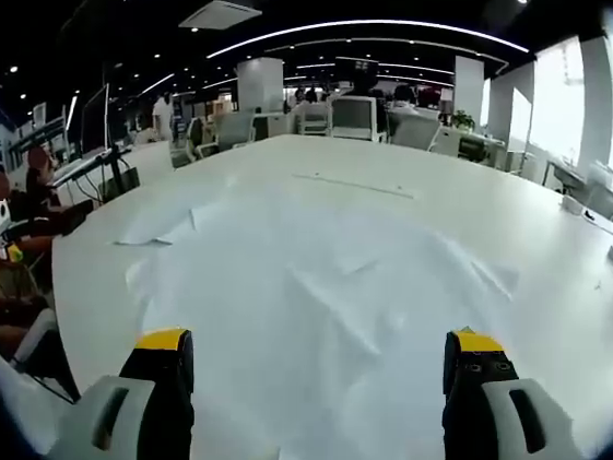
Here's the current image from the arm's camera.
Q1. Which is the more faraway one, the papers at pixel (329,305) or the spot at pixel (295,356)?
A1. I think the papers at pixel (329,305).

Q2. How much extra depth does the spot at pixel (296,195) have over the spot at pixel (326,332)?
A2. 25.2 cm behind.

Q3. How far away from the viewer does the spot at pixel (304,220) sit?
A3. Looks like 35.0 cm.

